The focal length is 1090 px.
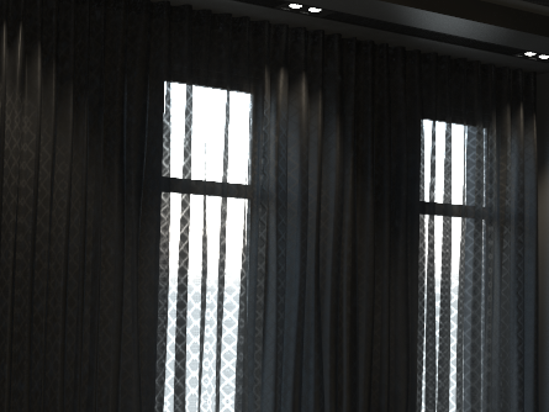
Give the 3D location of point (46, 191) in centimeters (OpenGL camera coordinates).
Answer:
(-136, 8, -650)

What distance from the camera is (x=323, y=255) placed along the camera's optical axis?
7.67 meters

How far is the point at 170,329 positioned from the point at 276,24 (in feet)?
7.33

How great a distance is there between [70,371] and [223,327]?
114cm

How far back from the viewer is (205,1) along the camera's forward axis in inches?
283

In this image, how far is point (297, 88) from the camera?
7.58 meters

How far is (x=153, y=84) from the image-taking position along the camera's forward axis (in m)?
7.04

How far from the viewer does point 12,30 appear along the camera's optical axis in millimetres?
6508

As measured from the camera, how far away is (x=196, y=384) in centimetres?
696

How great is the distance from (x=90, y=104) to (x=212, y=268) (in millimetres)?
1334

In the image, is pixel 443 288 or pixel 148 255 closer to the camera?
pixel 148 255

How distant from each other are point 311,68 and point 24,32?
213 cm

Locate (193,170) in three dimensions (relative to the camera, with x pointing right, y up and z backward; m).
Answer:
(-0.53, 0.23, -7.14)

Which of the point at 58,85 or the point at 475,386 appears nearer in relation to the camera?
the point at 58,85

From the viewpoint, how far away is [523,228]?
28.4ft

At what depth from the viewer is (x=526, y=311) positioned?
8.74 m

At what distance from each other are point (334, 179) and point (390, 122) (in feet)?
2.21

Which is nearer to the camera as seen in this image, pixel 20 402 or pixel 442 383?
pixel 20 402

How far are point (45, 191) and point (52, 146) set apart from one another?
28 centimetres

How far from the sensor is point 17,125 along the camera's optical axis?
637cm

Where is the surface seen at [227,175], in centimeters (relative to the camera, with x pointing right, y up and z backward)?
(-31, 20, -719)

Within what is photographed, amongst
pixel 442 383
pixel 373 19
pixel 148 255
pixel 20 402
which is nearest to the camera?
pixel 20 402

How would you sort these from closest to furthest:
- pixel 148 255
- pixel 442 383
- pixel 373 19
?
1. pixel 148 255
2. pixel 373 19
3. pixel 442 383
